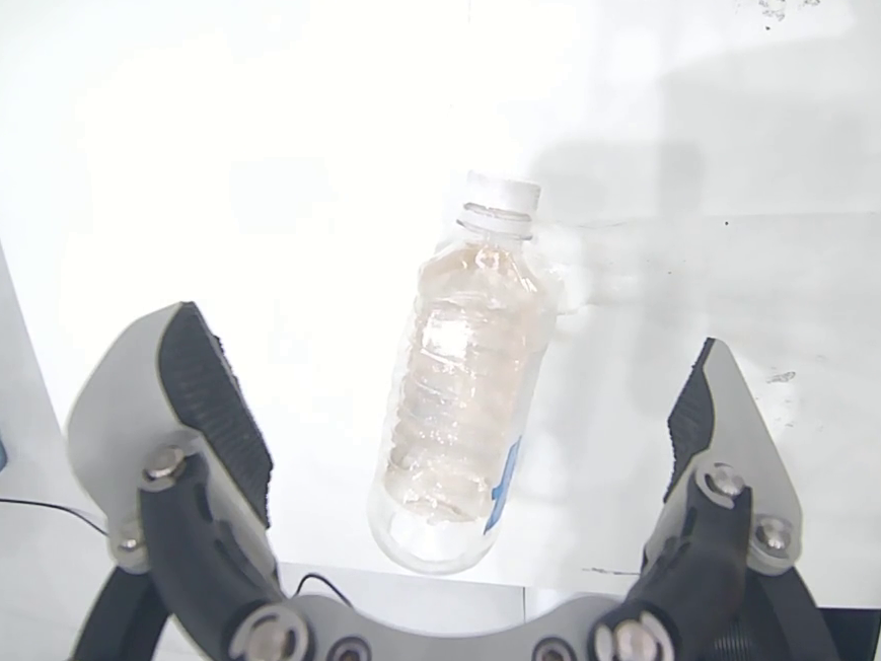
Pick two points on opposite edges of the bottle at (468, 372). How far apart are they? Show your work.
Actual span ≈ 18.3 cm
Opposite edges: (424, 571), (512, 181)
Span in pixels = √((512 − 424)² + (571 − 181)²) = 400 px
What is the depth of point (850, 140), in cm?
19.7
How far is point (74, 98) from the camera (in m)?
0.240
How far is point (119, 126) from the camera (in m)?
0.242
